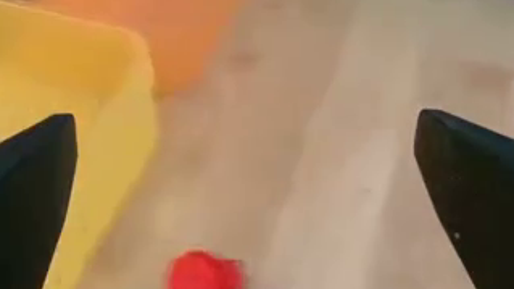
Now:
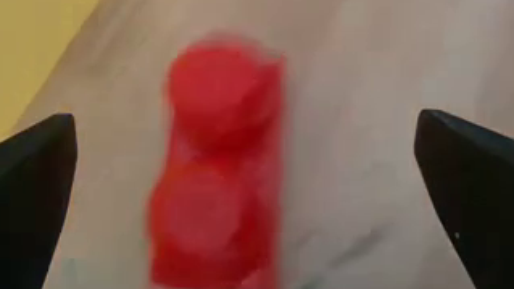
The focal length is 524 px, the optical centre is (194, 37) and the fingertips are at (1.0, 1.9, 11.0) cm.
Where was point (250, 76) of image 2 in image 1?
[221, 276]
